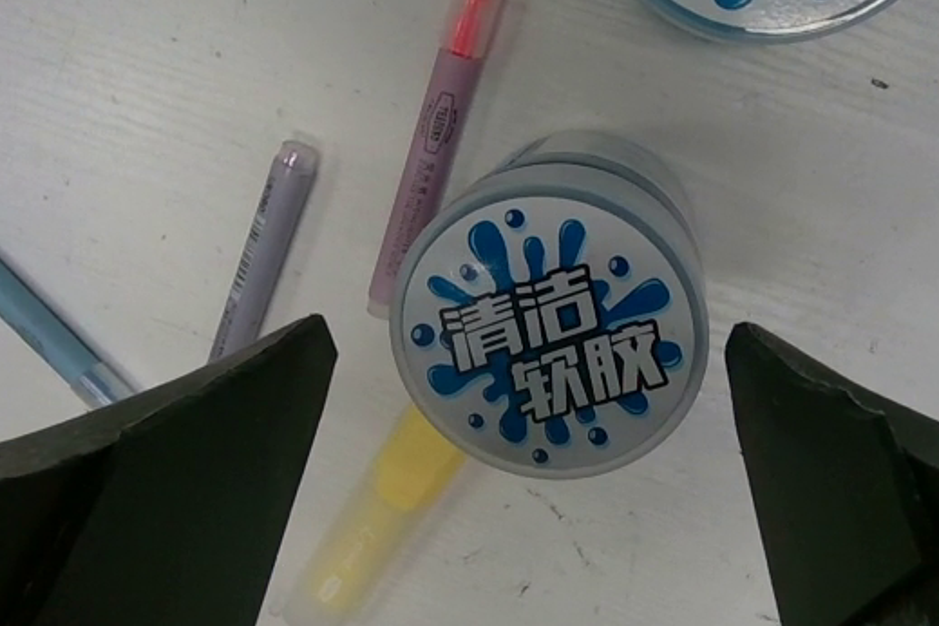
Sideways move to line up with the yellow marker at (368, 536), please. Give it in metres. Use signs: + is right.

-0.057

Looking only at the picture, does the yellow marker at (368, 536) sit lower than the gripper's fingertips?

yes

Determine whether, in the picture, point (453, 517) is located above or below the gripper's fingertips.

below

